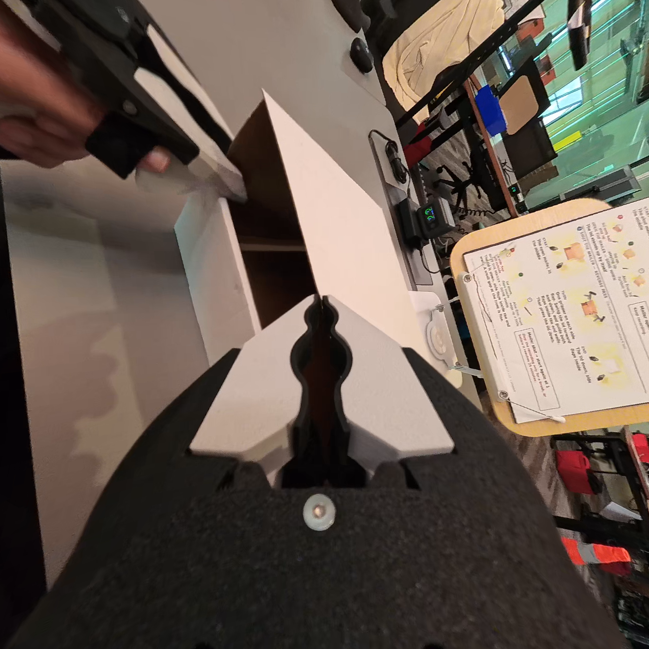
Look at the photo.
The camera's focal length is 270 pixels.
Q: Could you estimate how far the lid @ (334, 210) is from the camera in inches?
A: 8.0 inches
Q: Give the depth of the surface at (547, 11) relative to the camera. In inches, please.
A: 184.9 inches
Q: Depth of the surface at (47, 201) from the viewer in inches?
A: 8.5 inches
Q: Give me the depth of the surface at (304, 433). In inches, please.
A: 3.0 inches
